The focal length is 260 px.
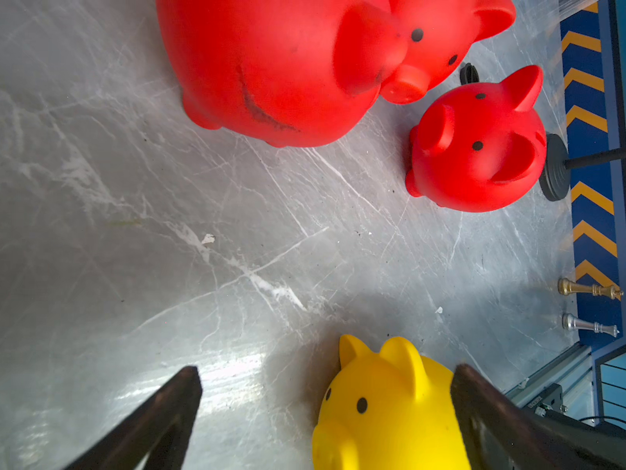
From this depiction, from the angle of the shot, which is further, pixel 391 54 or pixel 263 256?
pixel 263 256

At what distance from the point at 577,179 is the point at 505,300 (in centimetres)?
43.9

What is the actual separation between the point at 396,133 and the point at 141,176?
8.70 inches

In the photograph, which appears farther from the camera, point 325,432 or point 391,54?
point 325,432

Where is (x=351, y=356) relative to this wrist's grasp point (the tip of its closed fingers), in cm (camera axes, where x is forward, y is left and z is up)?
(10.4, -2.4, -3.7)

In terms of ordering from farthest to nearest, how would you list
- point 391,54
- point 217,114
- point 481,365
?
point 481,365
point 217,114
point 391,54

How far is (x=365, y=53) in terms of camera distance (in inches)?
4.08

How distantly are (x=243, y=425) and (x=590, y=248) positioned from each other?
76.3 centimetres

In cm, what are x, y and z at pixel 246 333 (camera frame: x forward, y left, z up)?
(18.1, 4.4, -6.1)

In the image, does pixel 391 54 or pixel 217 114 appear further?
pixel 217 114

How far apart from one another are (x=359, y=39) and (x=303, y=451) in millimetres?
244

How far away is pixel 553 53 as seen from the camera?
0.508 m

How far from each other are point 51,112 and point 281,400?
0.206 m

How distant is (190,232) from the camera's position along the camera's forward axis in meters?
0.166

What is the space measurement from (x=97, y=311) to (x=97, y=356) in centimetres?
2.2

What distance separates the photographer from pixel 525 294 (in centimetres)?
39.5

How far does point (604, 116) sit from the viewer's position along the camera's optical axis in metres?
0.527

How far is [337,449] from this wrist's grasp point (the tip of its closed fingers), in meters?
0.077

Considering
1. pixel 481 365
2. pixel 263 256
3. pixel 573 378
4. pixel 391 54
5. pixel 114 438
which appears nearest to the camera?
pixel 114 438

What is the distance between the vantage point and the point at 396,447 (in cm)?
13.5

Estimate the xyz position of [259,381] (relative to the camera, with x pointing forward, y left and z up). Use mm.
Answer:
(184, 36, -93)

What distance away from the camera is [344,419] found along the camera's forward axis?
0.155 meters

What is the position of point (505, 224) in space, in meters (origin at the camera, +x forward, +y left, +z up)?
(0.371, -0.285, 0.015)

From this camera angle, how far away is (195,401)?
9.4 cm

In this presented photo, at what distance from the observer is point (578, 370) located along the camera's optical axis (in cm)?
49.5

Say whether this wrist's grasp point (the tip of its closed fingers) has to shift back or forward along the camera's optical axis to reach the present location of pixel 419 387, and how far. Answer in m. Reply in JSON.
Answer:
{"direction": "forward", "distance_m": 0.051}

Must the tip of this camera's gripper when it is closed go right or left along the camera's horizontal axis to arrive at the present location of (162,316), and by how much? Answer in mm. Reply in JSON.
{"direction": "left", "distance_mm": 92}
